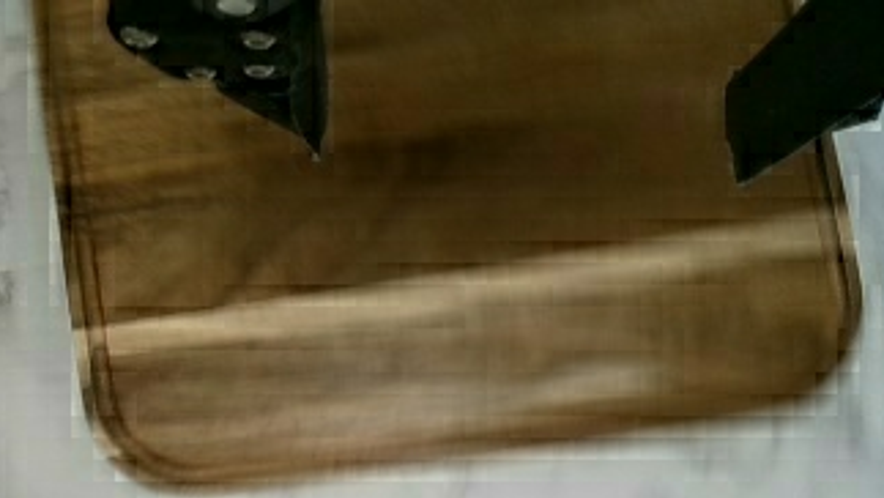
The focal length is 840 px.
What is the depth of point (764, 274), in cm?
42.0
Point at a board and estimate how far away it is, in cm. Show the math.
Location: (507, 280)
Edges: (62, 251), (835, 165)
Size in pixels = √((835 − 62)² + (251 − 165)²) = 778 px
Actual size ≈ 38.9 cm
Depth = focal length × actual size / size in pixels = 840 × 38.9 / 778 = 42.0 cm
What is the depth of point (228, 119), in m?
0.43
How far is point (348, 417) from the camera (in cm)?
41.5
